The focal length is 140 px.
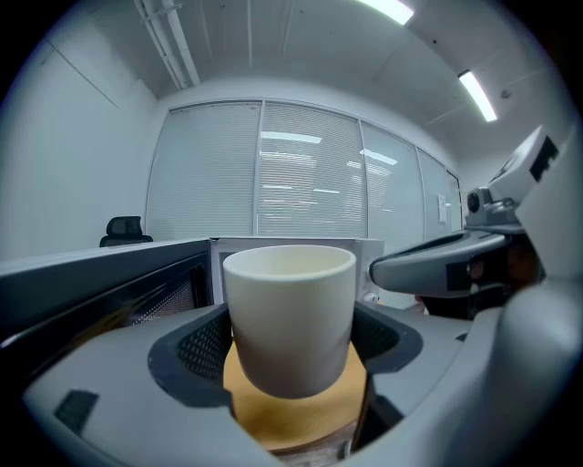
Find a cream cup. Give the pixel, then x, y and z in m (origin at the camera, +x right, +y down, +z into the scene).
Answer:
(290,316), at (-0.001, 0.041, 0.063)

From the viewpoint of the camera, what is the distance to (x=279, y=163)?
45.69 inches

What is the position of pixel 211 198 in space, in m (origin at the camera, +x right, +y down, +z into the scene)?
(-0.692, -0.315, 1.078)

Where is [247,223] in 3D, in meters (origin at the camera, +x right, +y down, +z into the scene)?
(-0.377, -0.099, 1.138)

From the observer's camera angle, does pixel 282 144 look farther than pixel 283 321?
Yes

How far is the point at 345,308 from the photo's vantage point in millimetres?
77

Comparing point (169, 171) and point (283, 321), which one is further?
point (169, 171)

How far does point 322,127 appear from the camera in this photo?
1.226 m

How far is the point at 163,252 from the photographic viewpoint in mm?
109

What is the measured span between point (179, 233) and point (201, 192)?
1.347ft

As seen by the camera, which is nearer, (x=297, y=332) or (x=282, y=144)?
(x=297, y=332)

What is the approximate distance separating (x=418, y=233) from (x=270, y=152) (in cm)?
209.7

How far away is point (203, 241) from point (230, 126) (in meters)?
1.440

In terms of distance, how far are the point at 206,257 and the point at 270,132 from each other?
136.6 centimetres

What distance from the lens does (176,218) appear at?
1022mm

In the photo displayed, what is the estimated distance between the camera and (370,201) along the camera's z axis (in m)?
1.325

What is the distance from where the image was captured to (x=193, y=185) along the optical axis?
3.421 feet

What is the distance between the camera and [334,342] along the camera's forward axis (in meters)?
0.074

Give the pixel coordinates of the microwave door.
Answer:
[101,291]
